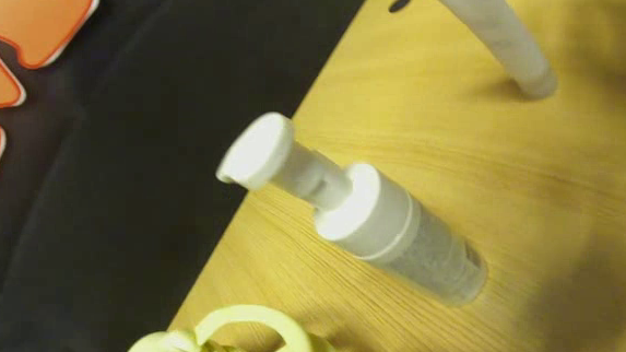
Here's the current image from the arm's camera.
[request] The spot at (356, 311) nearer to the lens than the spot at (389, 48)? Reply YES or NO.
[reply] YES.
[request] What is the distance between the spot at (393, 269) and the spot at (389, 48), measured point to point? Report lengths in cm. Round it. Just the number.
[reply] 39
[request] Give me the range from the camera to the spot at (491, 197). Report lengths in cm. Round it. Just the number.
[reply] 26
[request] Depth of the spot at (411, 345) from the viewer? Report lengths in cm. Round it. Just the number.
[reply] 24
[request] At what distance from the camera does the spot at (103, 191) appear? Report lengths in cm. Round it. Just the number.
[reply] 46
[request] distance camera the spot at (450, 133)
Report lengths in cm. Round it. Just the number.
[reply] 34
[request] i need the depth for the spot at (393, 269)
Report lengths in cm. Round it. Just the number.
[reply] 20
